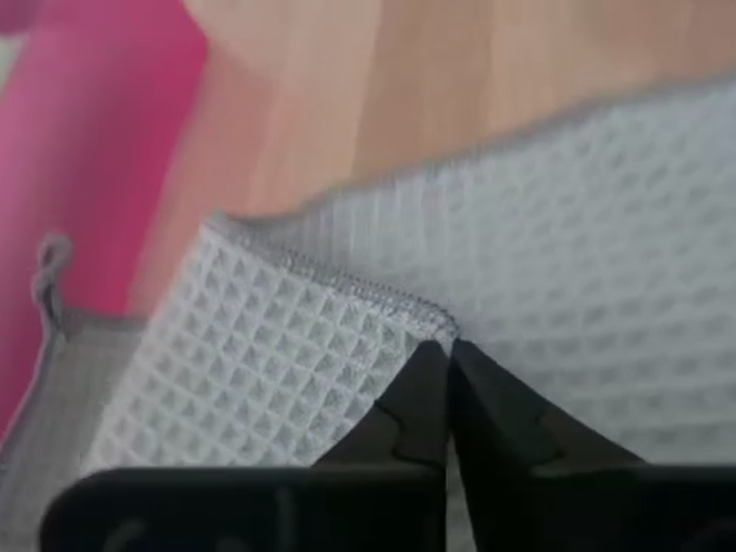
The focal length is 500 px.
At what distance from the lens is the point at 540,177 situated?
13.2 centimetres

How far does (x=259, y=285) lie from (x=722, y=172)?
11.8 cm

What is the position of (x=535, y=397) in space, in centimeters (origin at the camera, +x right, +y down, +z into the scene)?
(2.6, 1.9, 7.6)

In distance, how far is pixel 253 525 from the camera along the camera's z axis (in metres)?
0.037

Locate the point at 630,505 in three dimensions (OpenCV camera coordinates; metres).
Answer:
(0.020, 0.017, 0.035)

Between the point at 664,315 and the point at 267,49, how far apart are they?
202 mm

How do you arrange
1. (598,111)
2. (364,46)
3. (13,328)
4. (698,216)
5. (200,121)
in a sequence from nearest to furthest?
(698,216) < (598,111) < (13,328) < (364,46) < (200,121)

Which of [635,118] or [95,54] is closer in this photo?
[635,118]

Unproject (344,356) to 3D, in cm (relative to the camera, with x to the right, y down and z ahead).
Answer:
(-0.6, 2.0, 12.3)

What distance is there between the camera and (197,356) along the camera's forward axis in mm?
139

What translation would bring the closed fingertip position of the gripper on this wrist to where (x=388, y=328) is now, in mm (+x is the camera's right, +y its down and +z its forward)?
(-13, -7, 12)

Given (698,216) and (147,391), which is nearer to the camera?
(698,216)

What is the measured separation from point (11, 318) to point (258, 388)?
0.099 m

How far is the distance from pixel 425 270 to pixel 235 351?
5.6 cm

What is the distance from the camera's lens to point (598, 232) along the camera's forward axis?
118 mm

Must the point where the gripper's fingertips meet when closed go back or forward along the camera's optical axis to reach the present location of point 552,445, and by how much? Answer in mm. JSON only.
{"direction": "back", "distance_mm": 47}

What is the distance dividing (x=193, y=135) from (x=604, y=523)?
0.230 m

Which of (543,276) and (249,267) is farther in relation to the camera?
(249,267)

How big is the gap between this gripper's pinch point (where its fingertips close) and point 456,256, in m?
0.036

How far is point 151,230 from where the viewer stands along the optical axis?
21.6cm

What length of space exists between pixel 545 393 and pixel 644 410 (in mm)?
20

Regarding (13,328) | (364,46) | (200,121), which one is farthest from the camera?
(200,121)

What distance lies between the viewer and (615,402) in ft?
0.330

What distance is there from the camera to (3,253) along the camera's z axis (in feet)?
0.560

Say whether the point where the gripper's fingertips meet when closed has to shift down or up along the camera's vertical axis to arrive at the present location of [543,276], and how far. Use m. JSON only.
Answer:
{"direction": "up", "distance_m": 0.020}

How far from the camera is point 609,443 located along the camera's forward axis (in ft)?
0.201

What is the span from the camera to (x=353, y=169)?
17.1cm
